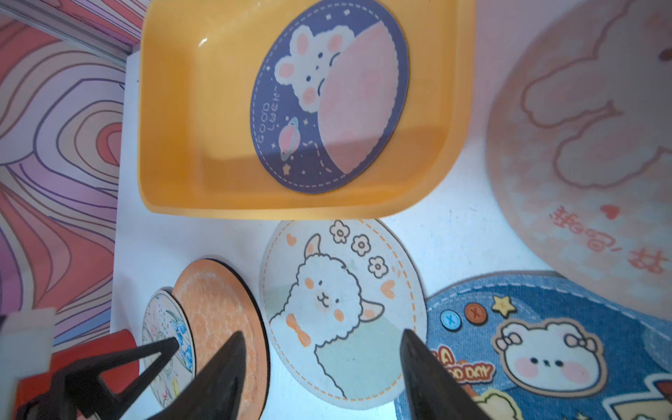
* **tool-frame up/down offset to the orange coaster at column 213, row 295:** Down: 14.6 cm
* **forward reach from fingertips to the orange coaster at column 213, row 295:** 16.9 cm
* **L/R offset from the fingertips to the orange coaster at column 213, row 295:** Left: 15.2 cm
